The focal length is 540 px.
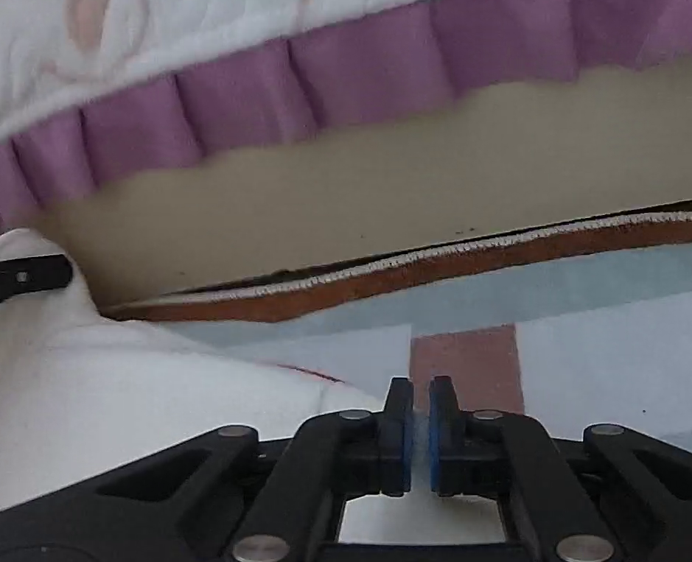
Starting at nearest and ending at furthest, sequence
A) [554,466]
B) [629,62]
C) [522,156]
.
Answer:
[554,466] → [629,62] → [522,156]

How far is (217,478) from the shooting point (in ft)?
0.26

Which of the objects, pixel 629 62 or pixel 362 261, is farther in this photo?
pixel 362 261

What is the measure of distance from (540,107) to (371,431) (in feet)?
0.52

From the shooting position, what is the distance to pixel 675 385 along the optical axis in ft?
0.52

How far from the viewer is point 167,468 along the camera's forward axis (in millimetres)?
83

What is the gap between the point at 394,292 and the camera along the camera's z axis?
0.24m

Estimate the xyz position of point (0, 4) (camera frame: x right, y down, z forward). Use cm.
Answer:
(-17.1, -12.6, 20.2)

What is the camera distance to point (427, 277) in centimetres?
24.2

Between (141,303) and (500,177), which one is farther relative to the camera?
(141,303)

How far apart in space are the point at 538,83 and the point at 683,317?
0.350 ft

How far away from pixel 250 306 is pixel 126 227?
79 millimetres

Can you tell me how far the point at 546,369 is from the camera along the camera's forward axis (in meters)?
0.19

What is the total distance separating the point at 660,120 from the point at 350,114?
0.13 metres

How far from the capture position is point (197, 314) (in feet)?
0.92

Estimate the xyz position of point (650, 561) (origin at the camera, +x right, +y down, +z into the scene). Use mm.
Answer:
(33, 32, 49)

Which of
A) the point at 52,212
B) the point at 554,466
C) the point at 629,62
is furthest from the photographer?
the point at 52,212

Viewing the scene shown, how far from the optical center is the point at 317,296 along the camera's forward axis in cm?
25.8

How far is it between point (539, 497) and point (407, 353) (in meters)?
0.15

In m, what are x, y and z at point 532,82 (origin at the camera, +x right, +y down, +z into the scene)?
(0.070, -0.077, 0.196)

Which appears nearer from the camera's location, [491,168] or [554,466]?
[554,466]

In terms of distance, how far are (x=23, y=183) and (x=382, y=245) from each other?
7.69 inches

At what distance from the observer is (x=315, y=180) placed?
9.42 inches
